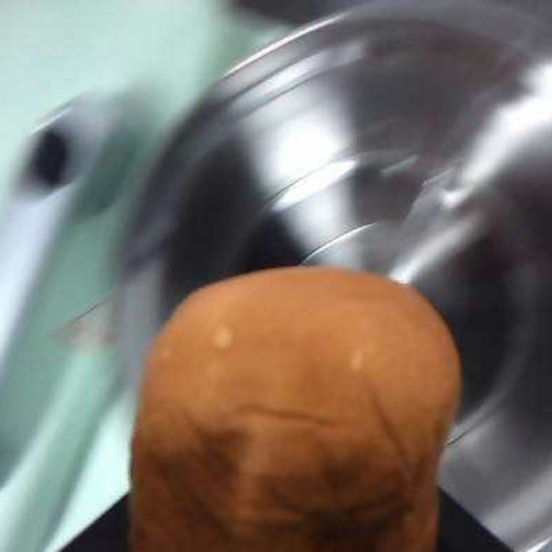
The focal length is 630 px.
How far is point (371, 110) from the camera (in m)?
0.23
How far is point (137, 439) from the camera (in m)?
0.09
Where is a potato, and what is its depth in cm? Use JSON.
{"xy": [292, 462], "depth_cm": 7.6}
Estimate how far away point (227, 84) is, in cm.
22.7
